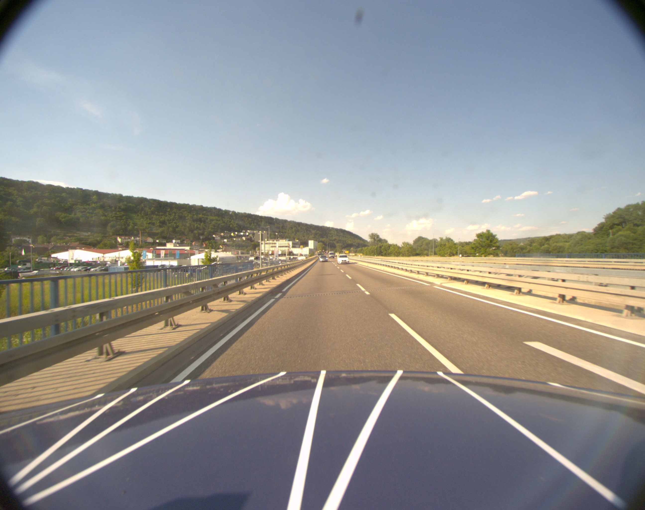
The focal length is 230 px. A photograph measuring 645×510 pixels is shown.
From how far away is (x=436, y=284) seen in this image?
41.4 feet

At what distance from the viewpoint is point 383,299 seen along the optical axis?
909cm

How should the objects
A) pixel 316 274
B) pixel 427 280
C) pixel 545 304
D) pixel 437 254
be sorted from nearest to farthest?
1. pixel 545 304
2. pixel 427 280
3. pixel 316 274
4. pixel 437 254

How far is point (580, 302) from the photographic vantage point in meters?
5.35

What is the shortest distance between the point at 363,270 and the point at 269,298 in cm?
2054

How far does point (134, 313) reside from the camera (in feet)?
12.2

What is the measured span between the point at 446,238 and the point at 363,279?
5443 cm

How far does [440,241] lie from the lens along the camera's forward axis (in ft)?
208

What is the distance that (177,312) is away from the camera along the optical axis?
4416 mm

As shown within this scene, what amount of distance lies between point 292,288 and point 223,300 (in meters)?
5.28

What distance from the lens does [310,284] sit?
1309 cm

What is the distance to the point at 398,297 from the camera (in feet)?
31.4

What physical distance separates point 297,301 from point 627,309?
7.96 metres

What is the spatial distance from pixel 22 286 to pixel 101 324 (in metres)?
51.8

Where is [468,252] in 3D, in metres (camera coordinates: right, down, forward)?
(31.71, -1.14, 49.72)

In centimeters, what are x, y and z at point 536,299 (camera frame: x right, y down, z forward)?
(596, 118, 636)

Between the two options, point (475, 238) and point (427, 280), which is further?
point (475, 238)

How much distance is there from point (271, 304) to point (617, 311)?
8.47 meters

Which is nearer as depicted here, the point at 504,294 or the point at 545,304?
the point at 545,304

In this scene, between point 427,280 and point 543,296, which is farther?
point 427,280

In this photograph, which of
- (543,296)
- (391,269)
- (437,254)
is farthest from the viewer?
(437,254)

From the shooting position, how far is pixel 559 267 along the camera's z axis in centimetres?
1629

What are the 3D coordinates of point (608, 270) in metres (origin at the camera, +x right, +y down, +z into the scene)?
(16.85, 0.78, 13.39)
